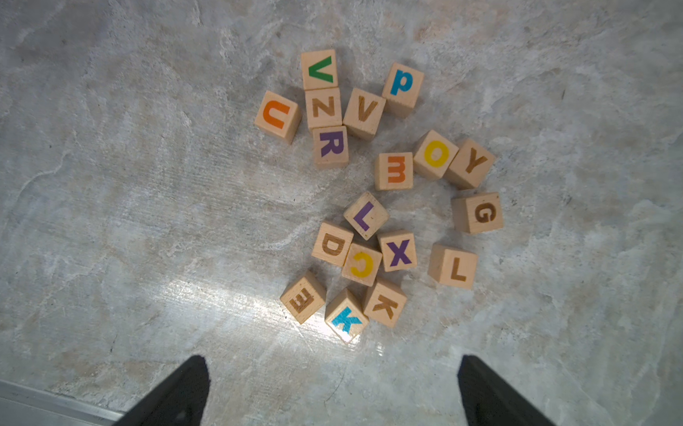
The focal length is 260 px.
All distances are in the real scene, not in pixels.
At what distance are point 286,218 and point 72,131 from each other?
0.731ft

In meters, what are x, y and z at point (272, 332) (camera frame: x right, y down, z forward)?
(-0.070, 0.113, 0.264)

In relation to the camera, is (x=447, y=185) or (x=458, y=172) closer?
(x=458, y=172)

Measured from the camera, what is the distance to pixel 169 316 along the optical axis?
262 millimetres

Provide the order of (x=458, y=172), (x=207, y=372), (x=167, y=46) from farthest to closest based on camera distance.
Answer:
(x=167, y=46)
(x=458, y=172)
(x=207, y=372)

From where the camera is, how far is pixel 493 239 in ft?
0.863

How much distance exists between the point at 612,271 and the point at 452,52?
10.14 inches

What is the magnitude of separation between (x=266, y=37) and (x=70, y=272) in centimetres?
29.2

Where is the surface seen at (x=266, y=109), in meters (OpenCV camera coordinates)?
(-0.064, -0.083, 0.228)

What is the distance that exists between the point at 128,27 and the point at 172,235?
0.191 meters

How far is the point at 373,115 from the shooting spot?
22.8cm

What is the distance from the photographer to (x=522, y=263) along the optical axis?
0.264 metres

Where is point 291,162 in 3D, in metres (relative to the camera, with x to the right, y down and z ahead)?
(-0.049, -0.046, 0.259)

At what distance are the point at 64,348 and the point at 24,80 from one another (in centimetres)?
25.1

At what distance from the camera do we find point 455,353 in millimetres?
266

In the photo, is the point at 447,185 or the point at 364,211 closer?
the point at 364,211

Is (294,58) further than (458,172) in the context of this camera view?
Yes

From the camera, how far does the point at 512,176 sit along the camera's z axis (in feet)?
0.858

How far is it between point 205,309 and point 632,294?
16.90 inches

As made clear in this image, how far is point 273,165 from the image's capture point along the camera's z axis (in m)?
0.259

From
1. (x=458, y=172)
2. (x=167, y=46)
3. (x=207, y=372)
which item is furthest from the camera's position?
(x=167, y=46)

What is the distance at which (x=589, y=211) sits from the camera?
26.3 centimetres

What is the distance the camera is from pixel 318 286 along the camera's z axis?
0.249 meters
